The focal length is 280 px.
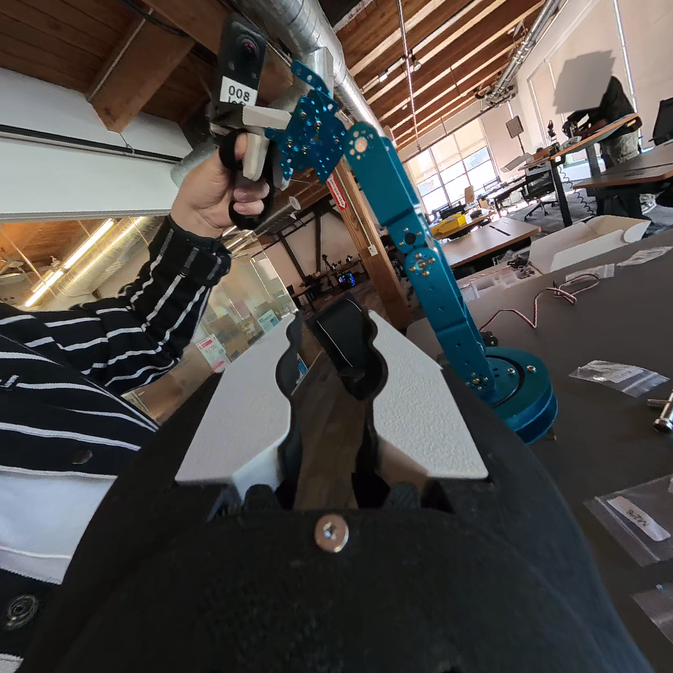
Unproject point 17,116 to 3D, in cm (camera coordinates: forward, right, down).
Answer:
(192.0, -217.0, -149.5)

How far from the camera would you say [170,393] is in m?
2.291

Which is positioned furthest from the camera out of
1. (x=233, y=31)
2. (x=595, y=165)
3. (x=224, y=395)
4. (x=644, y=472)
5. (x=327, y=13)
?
(x=595, y=165)

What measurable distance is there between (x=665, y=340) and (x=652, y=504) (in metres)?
0.201

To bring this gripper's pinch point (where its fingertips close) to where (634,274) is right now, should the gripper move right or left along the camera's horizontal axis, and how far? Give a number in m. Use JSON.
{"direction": "right", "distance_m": 0.442}

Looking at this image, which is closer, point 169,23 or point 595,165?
point 169,23

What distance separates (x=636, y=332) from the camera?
317 millimetres

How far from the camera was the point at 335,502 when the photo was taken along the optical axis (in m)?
1.713

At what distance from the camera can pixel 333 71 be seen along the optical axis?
2.501 metres

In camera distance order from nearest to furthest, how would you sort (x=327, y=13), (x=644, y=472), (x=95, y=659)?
(x=95, y=659)
(x=644, y=472)
(x=327, y=13)

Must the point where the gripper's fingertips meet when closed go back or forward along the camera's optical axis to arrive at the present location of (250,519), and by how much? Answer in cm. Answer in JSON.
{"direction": "back", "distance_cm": 10.1}

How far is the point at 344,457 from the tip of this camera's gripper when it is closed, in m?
2.092

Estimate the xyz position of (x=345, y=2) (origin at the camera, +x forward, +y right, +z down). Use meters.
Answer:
(2.555, 0.081, -3.025)

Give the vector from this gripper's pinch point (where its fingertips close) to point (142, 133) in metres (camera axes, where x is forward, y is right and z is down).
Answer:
(2.648, -1.923, -2.006)

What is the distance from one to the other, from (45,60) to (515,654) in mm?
3563

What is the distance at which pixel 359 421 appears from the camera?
7.713 feet

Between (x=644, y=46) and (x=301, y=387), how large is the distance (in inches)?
260.57

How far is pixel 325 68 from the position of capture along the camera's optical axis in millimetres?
2361

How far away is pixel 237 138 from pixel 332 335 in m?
1.670

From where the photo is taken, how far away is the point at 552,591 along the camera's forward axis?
0.144 ft

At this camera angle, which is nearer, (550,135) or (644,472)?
(644,472)

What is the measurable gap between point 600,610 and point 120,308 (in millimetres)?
487

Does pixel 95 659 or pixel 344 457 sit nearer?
pixel 95 659

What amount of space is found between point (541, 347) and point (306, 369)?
12.514 feet

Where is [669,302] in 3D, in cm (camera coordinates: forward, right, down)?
(33.3, 39.3, -4.0)

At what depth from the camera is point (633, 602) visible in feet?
0.491

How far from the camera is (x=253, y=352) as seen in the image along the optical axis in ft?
0.334
